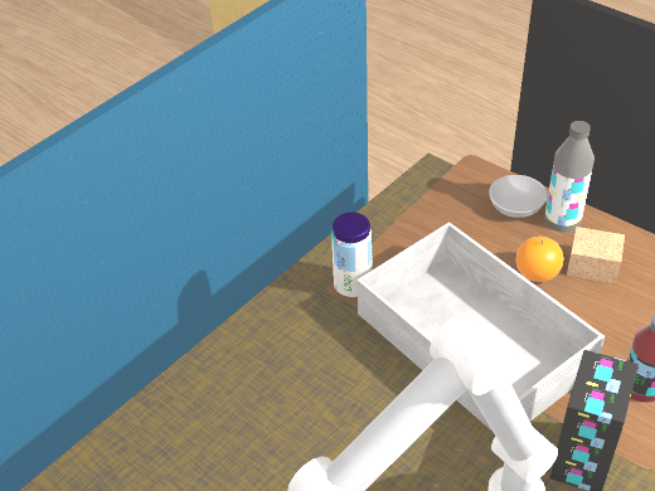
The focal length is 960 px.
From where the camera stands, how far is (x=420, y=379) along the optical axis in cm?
92.3

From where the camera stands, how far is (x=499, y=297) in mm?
1503

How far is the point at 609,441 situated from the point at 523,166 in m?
1.01

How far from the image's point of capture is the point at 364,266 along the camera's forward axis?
4.845ft

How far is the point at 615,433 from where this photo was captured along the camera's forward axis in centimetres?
116.1

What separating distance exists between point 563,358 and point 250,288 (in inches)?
24.95

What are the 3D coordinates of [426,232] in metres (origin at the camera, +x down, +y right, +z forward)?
(-0.022, 0.166, 1.623)

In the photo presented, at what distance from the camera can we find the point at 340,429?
134.5 centimetres

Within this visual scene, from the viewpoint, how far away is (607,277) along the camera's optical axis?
4.976ft

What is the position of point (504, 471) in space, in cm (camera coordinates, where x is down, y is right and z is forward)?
(28.3, 22.2, 119.8)

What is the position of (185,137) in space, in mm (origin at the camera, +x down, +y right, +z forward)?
(-164, -216, 1477)

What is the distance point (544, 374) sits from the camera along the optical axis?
4.582ft

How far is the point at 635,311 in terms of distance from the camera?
1.48 meters

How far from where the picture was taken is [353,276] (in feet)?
4.87

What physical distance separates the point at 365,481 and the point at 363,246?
0.57 metres
